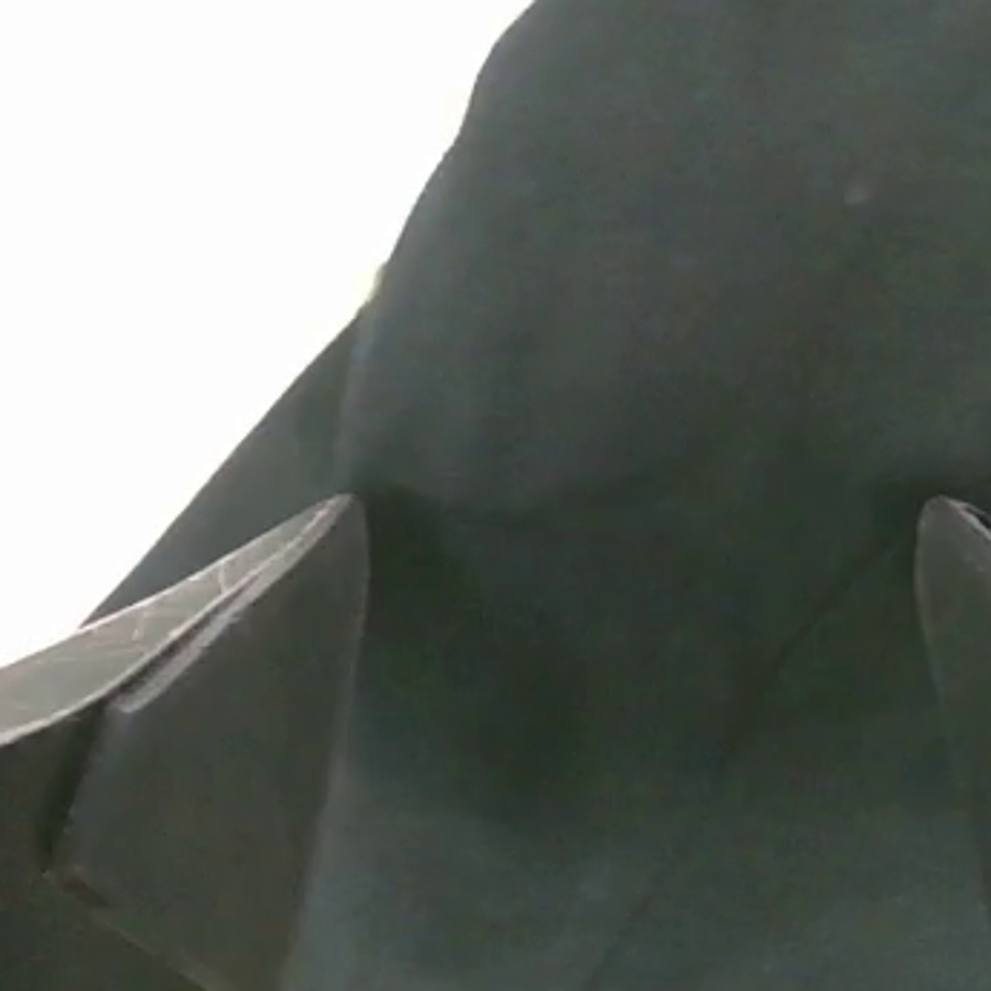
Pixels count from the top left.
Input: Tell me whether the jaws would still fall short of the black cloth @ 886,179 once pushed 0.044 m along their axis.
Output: no
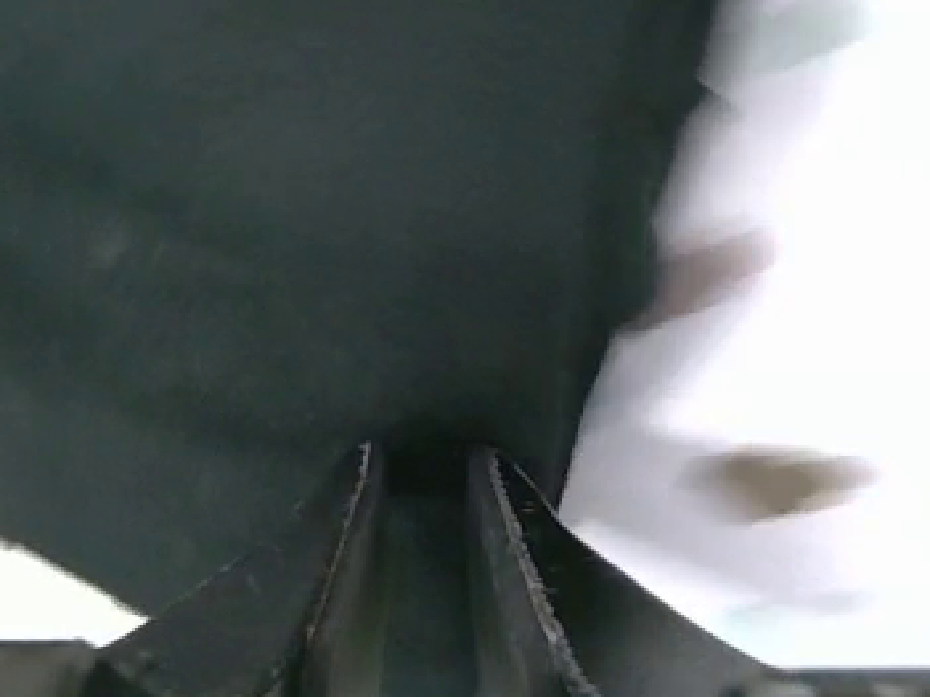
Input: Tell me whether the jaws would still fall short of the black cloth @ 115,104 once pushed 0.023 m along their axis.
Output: yes
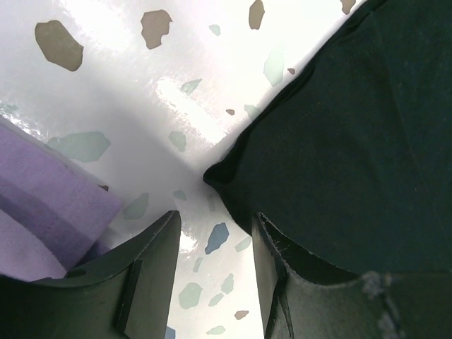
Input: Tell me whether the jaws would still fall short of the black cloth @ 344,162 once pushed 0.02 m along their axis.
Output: yes
